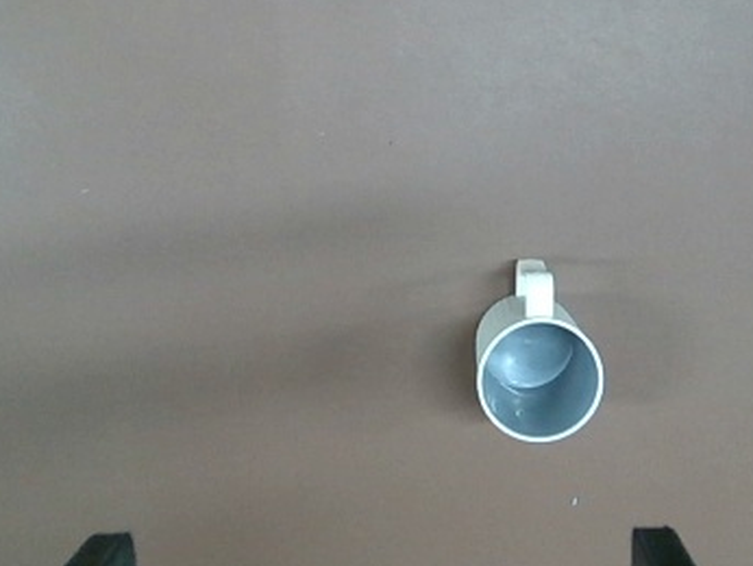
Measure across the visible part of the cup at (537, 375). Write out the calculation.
Physical size ≈ 10.5 cm
Edges: (495, 306), (572, 432)
Size in the image = √((572 - 495)² + (432 - 306)²) = 148 px
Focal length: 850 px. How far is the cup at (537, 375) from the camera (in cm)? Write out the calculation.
Distance = focal length · physical size / size in the image = 850 · 10.5 / 148 = 60.3 cm
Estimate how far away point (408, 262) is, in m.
0.628
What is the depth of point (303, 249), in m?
0.627
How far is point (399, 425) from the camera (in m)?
0.648
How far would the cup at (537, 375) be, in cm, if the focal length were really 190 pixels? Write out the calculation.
Distance = focal length · physical size / size in the image = 190 · 10.5 / 148 = 13.5 cm
